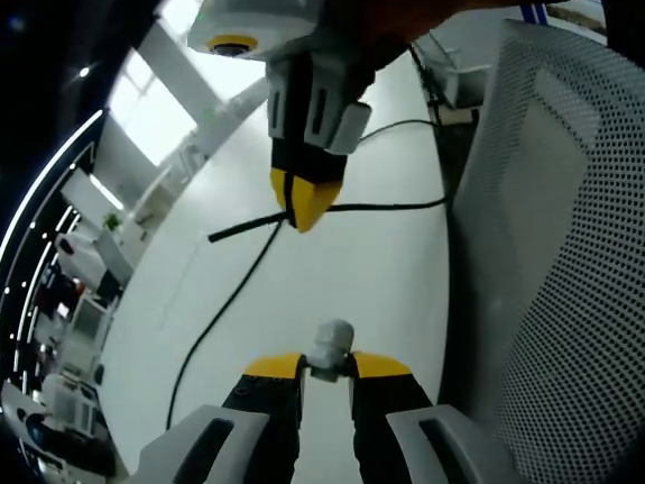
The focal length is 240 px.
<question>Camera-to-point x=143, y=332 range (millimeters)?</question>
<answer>It's roughly 478 millimeters from the lens.</answer>
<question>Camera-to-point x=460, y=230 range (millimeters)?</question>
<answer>It's roughly 238 millimeters from the lens.</answer>
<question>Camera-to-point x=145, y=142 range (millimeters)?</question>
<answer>It's roughly 2913 millimeters from the lens.</answer>
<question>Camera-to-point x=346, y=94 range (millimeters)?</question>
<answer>It's roughly 102 millimeters from the lens.</answer>
